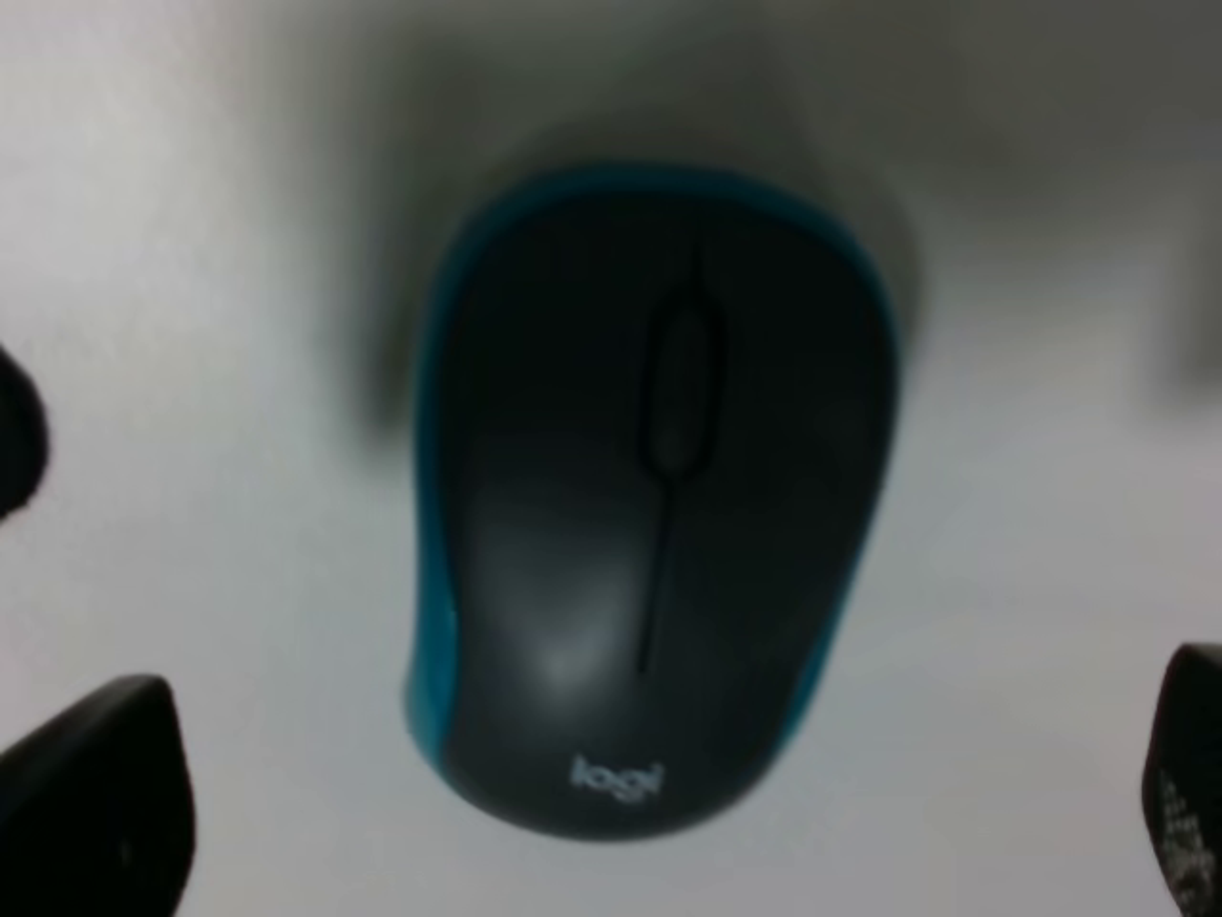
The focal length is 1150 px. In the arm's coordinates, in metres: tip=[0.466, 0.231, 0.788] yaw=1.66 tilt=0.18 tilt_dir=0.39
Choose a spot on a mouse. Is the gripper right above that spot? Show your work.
Mouse: at (659, 371)
Where the gripper would land: (645, 674)
Gap right in the picture ≈ 0.002 m
Gap up in the picture ≈ 0.033 m
Picture right, in the arm's axes = (cos(yaw), sin(yaw)) = (cos(1.66), sin(1.66)) = (-0.089, 0.996)
Picture up, in the arm's axes = (-sin(yaw), cos(yaw)) = (-0.996, -0.089)
Move = gap right * picture right + gap up * picture up = 0.002 * (-0.089, 0.996) + 0.033 * (-0.996, -0.089) = (-0.033, -0.001) m
New position = tip + move = (0.466, 0.231) + (-0.033, -0.001) = (0.433, 0.230) m
Length of the move = sqrt((-0.033)^2 + (-0.001)^2) = 0.033 m
Lined up (within 0.02 m)? 0.033 >= 0.02, so no
